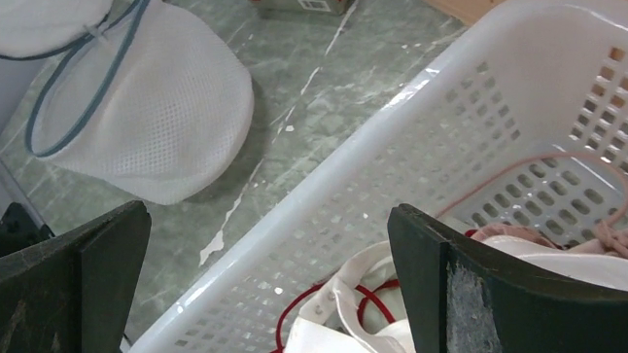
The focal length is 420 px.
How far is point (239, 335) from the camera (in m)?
0.274
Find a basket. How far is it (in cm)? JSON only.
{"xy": [561, 77], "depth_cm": 22.2}
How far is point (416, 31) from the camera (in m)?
0.352
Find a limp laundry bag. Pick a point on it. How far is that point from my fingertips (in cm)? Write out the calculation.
Where the fingertips would meet: pixel (268, 211), depth ≈ 14.9 cm
Limp laundry bag: pixel (141, 119), depth ≈ 34.4 cm
Ahead = object depth - fingertip depth = 34.4 - 14.9 = 19.5 cm
Right of the fingertips ≈ -11.1 cm
Down from the fingertips ≈ -5.1 cm
Total distance = √(ahead² + right² + down²) = √(19.5² + (-11.1)² + (-5.1)²) = 23.0 cm
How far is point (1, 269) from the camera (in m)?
0.084
